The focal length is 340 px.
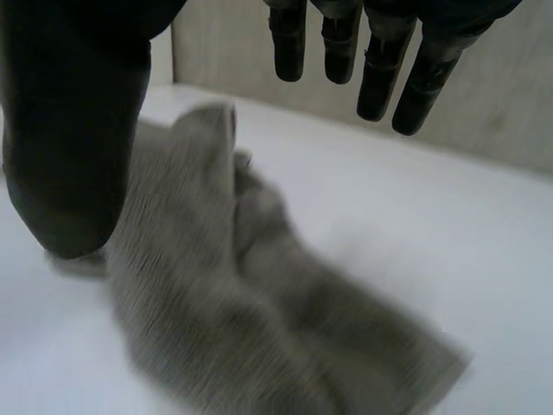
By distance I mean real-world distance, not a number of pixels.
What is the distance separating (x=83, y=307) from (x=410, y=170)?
1.519 feet

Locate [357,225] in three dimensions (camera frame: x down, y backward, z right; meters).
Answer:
(0.022, -0.365, 0.090)

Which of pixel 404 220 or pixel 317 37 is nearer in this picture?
pixel 404 220

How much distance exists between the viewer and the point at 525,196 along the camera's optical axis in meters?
0.48

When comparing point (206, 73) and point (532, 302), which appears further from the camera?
point (206, 73)

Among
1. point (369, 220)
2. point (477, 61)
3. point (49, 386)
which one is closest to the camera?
point (49, 386)

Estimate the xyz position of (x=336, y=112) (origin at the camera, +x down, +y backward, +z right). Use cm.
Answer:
(-19.6, -72.6, 13.5)

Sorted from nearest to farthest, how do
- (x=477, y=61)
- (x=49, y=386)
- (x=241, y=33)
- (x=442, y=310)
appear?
(x=49, y=386) < (x=442, y=310) < (x=477, y=61) < (x=241, y=33)

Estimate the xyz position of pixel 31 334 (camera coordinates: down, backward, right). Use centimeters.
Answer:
(8.3, -21.5, -15.5)

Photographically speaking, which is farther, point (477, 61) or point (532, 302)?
point (477, 61)

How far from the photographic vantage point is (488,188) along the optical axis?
487mm

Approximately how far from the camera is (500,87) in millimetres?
551

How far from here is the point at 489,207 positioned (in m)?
0.43

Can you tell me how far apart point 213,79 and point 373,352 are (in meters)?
0.81

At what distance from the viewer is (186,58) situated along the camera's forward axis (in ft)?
3.00

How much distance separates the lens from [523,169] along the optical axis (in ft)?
1.89

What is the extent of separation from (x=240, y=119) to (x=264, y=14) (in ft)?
0.82

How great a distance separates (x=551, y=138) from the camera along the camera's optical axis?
0.54 m

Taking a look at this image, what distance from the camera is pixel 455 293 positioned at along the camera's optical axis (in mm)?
281

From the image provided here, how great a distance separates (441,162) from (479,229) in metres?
0.22

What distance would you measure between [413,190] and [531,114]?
274 millimetres

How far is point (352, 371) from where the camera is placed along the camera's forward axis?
0.20m

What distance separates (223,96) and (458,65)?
52.0 cm
